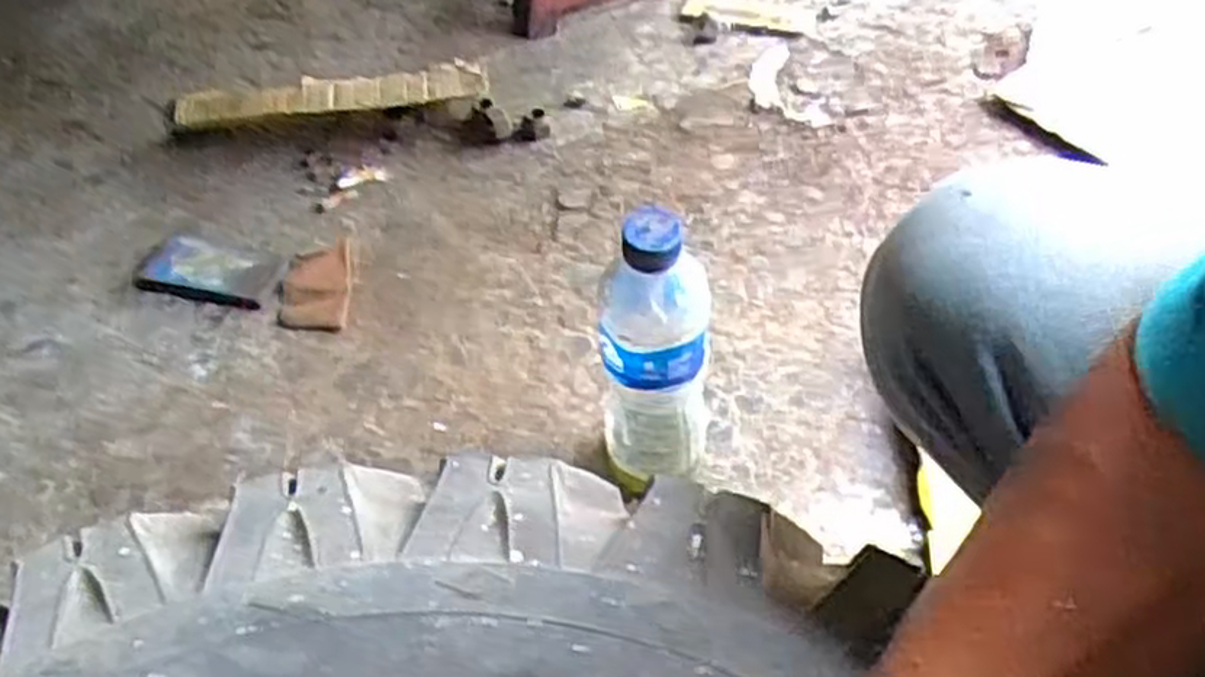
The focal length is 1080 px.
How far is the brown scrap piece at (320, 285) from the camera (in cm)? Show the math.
Opposite edges: (337, 241), (337, 331)
Physical size parallel to the image plane ≈ 7.3 cm
Size in the image = 331 − 241 = 90 px
Depth = focal length × physical size ÷ size in the image = 1080 × 7.3 ÷ 90 = 87.6 cm
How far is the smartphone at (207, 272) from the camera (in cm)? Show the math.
Opposite edges: (144, 258), (274, 284)
Physical size parallel to the image plane ≈ 10.8 cm
Size in the image = √((274 − 144)² + (284 − 258)²) = 133 px
Depth = focal length × physical size ÷ size in the image = 1080 × 10.8 ÷ 133 = 87.7 cm
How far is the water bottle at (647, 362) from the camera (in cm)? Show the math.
Opposite edges: (647, 204), (647, 484)
Physical size parallel to the image plane ≈ 17.2 cm
Size in the image = 484 − 204 = 280 px
Depth = focal length × physical size ÷ size in the image = 1080 × 17.2 ÷ 280 = 66.3 cm
